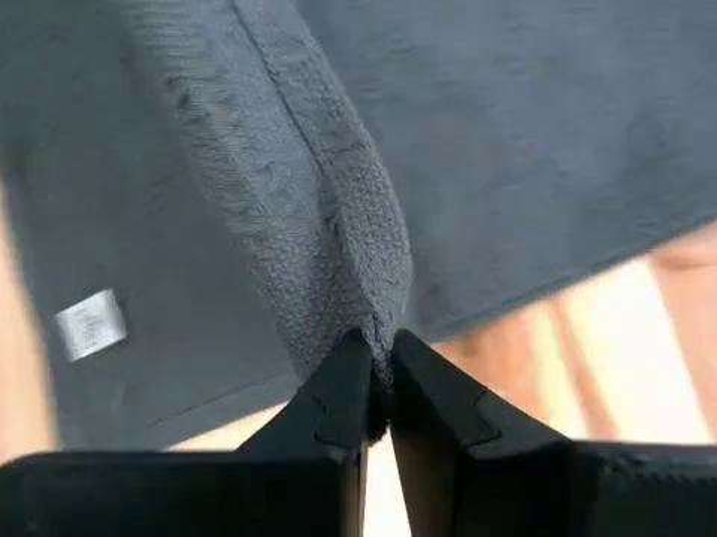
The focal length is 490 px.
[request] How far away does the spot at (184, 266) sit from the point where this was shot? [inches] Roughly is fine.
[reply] 9 in
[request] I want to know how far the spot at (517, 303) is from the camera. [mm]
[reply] 213 mm
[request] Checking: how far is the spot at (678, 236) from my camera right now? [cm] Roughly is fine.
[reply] 21 cm
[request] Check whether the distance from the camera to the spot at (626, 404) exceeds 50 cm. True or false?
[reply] False
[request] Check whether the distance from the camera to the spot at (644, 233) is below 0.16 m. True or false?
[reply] False
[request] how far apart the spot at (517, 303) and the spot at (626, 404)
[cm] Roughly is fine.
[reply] 6 cm
